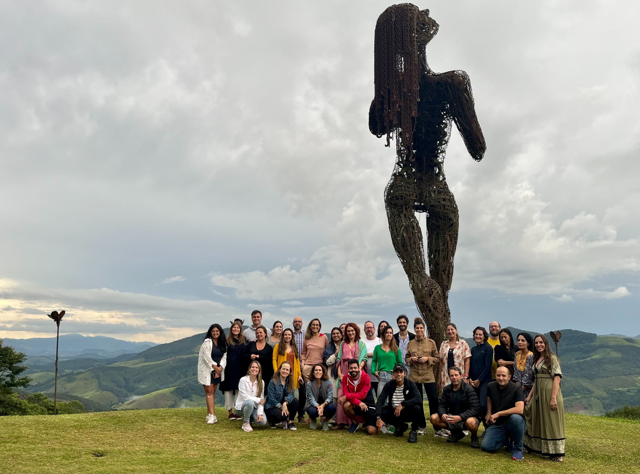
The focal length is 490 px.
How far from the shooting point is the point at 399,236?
12.4 meters

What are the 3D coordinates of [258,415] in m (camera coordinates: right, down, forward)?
(-0.91, 2.64, 7.24)

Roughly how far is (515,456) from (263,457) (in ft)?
10.3

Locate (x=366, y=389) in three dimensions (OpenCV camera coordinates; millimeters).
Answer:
(687, 2230, 7184)

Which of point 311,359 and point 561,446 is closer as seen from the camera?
point 561,446

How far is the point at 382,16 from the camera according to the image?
12734 mm

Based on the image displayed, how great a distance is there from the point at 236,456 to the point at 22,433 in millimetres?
3124

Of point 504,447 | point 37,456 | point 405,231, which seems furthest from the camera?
point 405,231

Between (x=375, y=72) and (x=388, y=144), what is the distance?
1.87 meters

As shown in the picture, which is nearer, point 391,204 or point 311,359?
point 311,359

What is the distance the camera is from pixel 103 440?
6500 mm

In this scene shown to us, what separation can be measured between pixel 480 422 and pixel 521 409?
5.85ft

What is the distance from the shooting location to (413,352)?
749 centimetres

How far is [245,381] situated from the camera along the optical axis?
738cm

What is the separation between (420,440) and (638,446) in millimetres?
3386

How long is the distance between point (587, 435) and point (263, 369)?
5.56m

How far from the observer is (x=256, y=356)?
25.3 feet

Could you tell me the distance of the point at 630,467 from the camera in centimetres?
609

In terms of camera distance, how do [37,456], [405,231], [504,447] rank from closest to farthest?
[37,456]
[504,447]
[405,231]

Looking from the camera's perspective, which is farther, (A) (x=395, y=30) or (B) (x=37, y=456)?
(A) (x=395, y=30)

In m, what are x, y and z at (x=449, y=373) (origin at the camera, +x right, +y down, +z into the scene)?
(1.78, 1.87, 6.71)

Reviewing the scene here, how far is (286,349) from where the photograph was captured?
25.5 ft

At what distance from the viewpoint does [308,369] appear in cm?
775
